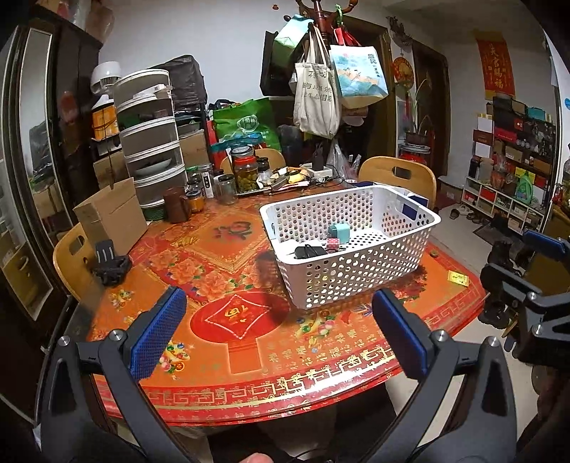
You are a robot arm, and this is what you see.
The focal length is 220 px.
Prompt: What's the distance from my viewpoint to the white basket? If it isn't there, say 'NOT_FOUND'.
Response: Its depth is about 13.4 inches.

Prompt: Locate the teal box with one point. If it isn't there, say 'NOT_FOUND'.
Response: column 337, row 230

Prompt: Checking: how far is pixel column 403, row 155 from my camera right now?
Response: 82.8 inches from the camera.

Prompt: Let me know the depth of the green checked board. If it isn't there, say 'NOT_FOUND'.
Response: NOT_FOUND

Prompt: Work out whether pixel column 276, row 242 or pixel column 307, row 45 is the more distant one.
Response: Pixel column 307, row 45 is deeper.

